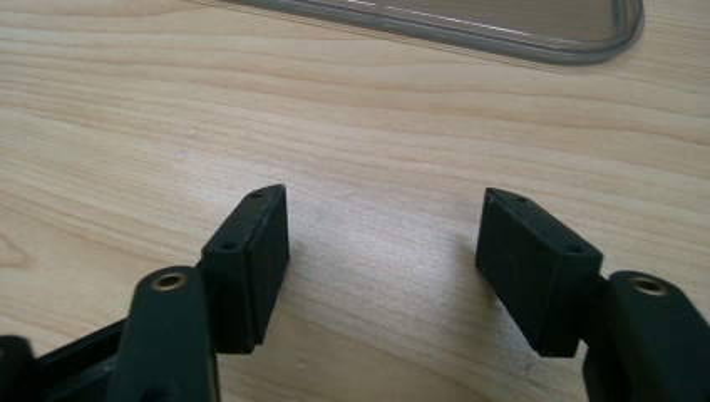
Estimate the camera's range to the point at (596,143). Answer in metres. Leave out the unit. 0.133
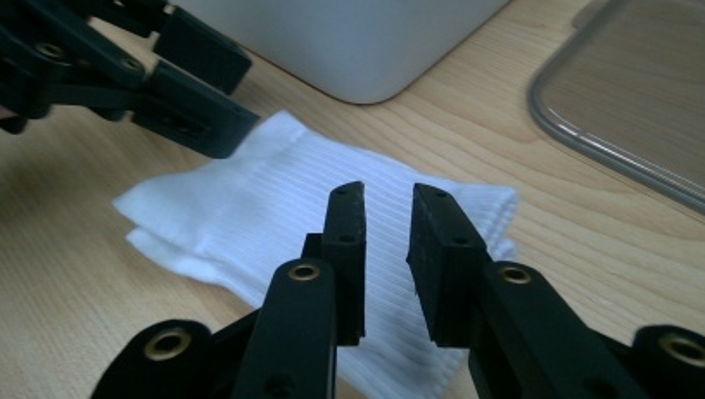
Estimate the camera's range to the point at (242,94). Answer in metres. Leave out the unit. 0.228
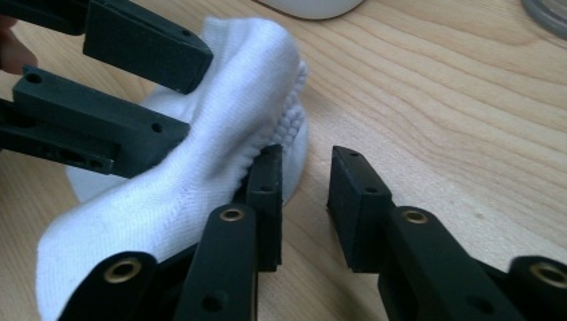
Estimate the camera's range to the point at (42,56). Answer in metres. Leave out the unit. 0.184
